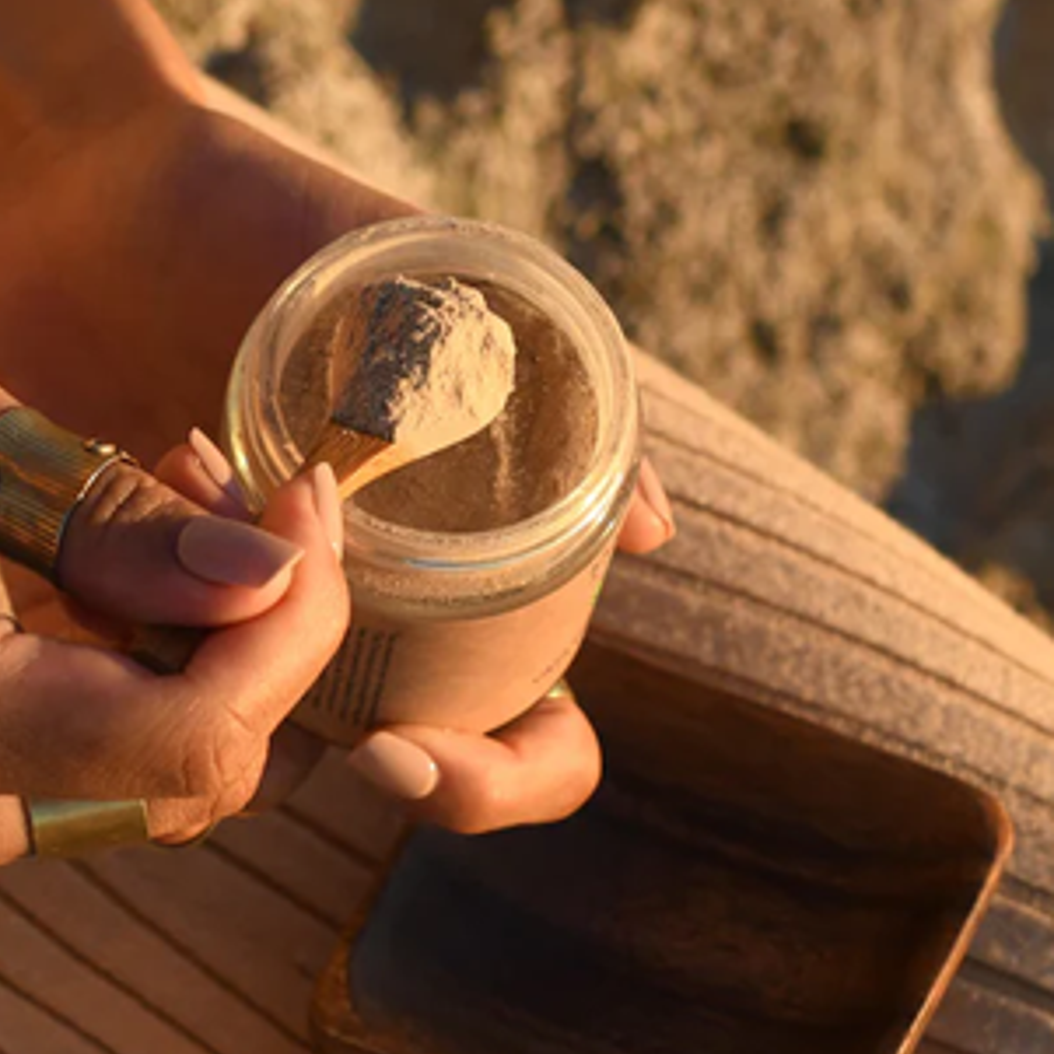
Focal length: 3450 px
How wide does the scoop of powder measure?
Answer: 3.0 cm
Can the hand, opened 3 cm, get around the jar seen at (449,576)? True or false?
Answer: false
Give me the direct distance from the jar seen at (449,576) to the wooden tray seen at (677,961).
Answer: 14.3 cm
